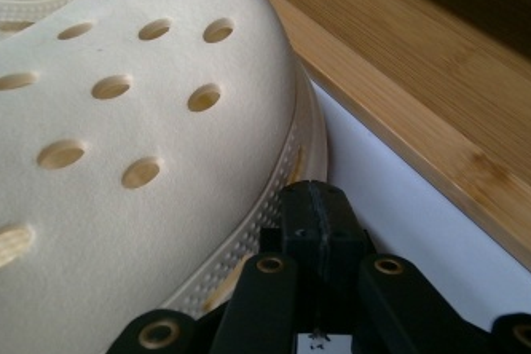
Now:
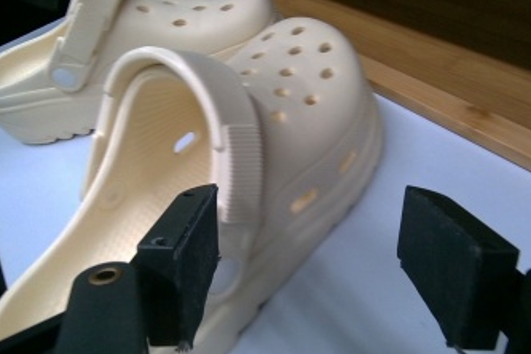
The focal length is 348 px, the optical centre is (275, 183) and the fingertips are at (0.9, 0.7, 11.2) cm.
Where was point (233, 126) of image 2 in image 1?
out of view
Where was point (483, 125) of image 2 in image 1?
[495, 197]
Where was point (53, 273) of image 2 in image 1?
out of view
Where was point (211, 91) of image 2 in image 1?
out of view
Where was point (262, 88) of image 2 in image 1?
[14, 142]
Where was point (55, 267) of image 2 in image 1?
out of view
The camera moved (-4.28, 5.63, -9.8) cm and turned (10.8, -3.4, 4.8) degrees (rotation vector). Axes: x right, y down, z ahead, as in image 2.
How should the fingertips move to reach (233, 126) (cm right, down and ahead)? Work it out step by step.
In image 1: out of view, so can't triangulate
Depth by eye ~ 12.6 cm
Right of the camera = (x - centre x) * depth / focal length = (233 - 275) * 12.6 / 348 = -1.5 cm
Down from the camera = (y - centre y) * depth / focal length = (126 - 183) * 12.6 / 348 = -2.1 cm
Offset = (right, down, depth) - fingertips = (-1.5, -2.1, 12.6) - (0.9, 0.7, 11.2) = (-2.4, -2.8, 1.4) cm
Is that point where the fingertips would close? no
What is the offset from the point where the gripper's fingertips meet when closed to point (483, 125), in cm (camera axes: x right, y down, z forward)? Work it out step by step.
In image 1: (495, 197)
Lens distortion: small
Corrected for the turn = (495, 197) rotated by (-10.8, 3.4, -4.8) degrees = (533, 245)
Parallax in y = 245 - 125 = 120 px
Pixels from centre = 245 - 183 = 62 px
Depth = (focal length * move down - pixels from centre * move ahead) / parallax = (348 * 5.63 - 62 * (-9.8)) / 120 = (1959.24 - (-607.6)) / 120 = 2566.84 / 120 = 21.4 cm
Right of the camera ~ 13.0 cm
Down from the camera ~ -3.6 cm
Offset = (right, down, depth) - fingertips = (13.0, -3.6, 21.4) - (0.9, 0.7, 11.2) = (12.1, -4.3, 10.2) cm
Is that point where the fingertips would close? no
